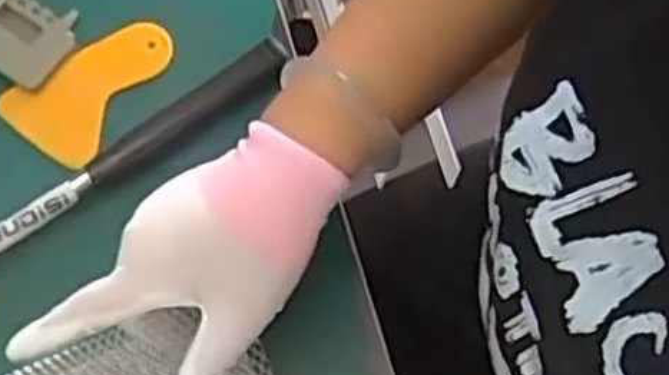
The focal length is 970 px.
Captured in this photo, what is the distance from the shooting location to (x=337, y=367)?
523mm

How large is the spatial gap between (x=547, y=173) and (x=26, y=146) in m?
0.349

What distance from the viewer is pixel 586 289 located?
1.138 ft

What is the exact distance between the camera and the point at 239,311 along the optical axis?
471 mm

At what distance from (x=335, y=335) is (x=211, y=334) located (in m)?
0.082

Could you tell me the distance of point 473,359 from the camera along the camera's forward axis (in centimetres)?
73.8

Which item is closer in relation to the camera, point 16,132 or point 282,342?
point 282,342

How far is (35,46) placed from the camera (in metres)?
0.597

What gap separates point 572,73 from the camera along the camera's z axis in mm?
333

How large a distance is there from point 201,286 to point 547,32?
0.691ft

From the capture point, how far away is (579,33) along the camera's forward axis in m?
0.330

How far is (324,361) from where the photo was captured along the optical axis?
0.522 meters

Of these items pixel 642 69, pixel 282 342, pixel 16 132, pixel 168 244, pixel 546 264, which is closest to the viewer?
pixel 642 69

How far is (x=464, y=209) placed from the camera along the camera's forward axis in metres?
0.720

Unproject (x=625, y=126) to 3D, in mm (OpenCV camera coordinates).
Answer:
(99, -21, 327)

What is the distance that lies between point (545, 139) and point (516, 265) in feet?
0.172

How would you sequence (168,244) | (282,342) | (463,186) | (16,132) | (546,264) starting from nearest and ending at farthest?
1. (546,264)
2. (168,244)
3. (282,342)
4. (16,132)
5. (463,186)

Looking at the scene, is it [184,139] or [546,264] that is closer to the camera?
[546,264]

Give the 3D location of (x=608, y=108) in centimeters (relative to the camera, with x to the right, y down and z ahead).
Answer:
(9.3, -2.7, 32.8)

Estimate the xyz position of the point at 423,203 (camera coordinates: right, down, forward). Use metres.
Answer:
(0.067, 0.012, 0.725)

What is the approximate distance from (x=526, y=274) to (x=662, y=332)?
0.193 feet

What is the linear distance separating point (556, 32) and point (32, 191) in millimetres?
351
